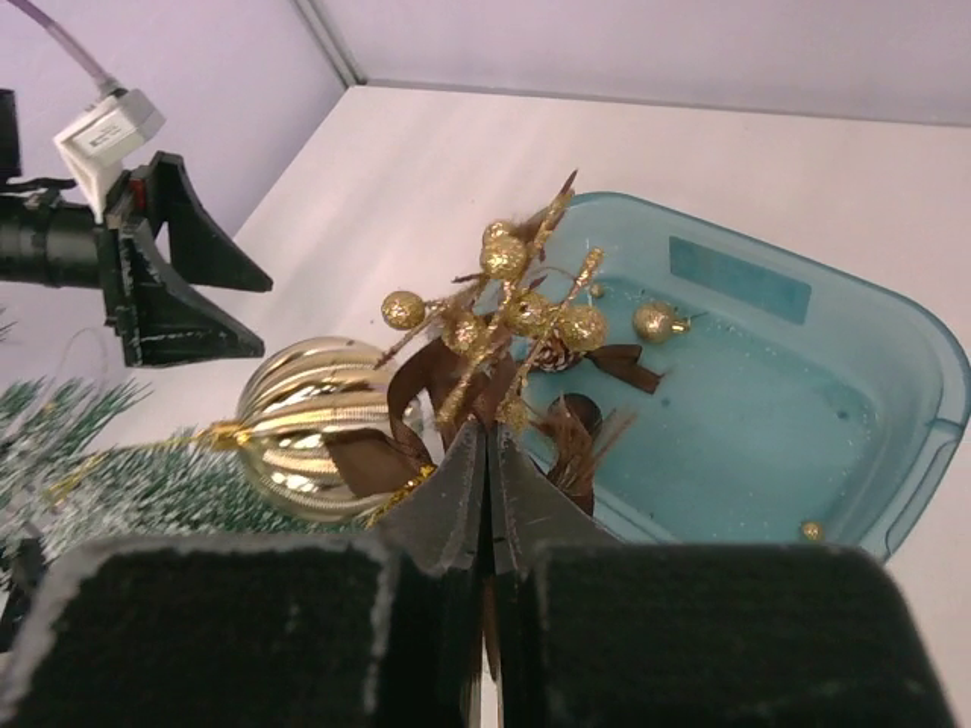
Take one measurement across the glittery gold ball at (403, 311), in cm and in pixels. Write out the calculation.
True size ≈ 1.1 cm
Opposite edges: (403, 291), (403, 329)
Apparent size = 329 - 291 = 38 px
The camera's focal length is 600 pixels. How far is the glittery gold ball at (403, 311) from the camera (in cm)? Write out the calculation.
Depth = focal length · true size / apparent size = 600 · 1.1 / 38 = 17.4 cm
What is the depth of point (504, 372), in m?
0.156
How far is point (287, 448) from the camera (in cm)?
21.7
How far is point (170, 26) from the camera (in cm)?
73.1
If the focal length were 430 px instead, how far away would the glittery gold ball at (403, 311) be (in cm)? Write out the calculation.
Depth = focal length · true size / apparent size = 430 · 1.1 / 38 = 12.4 cm
